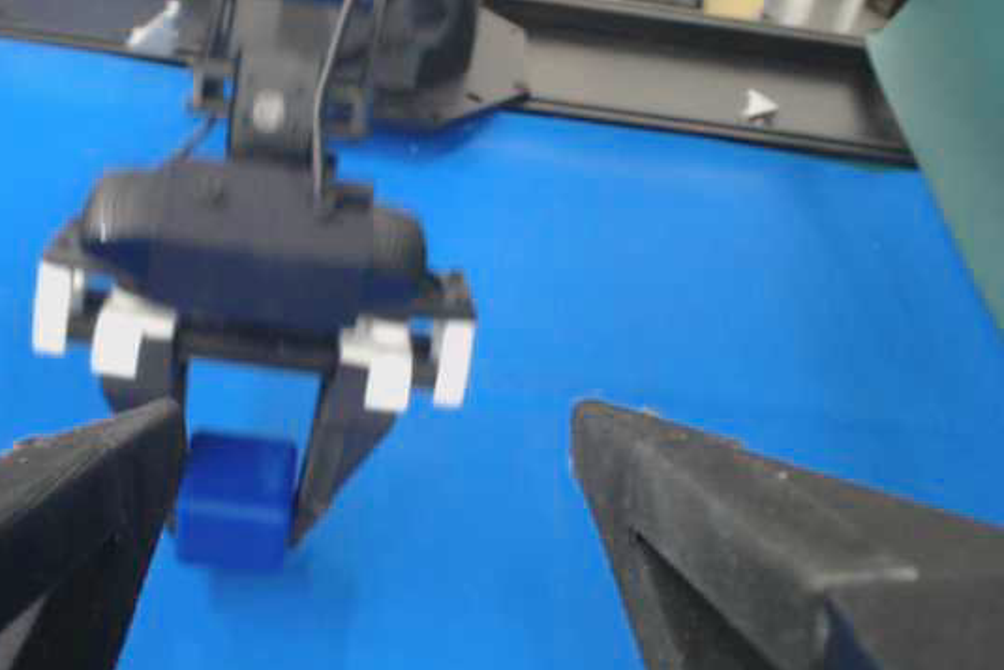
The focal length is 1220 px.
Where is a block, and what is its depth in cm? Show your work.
Position in the image: (231, 505)
Opposite edges: (226, 571), (240, 433)
Size in pixels = sqrt((240 - 226)**2 + (571 - 433)**2) = 139 px
True size ~ 4.8 cm
Distance from the camera = focal length * true size / size in pixels = 1220 * 4.8 / 139 = 42.1 cm
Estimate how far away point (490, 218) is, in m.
0.69
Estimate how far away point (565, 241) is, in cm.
68.5
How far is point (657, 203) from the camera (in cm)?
72.5
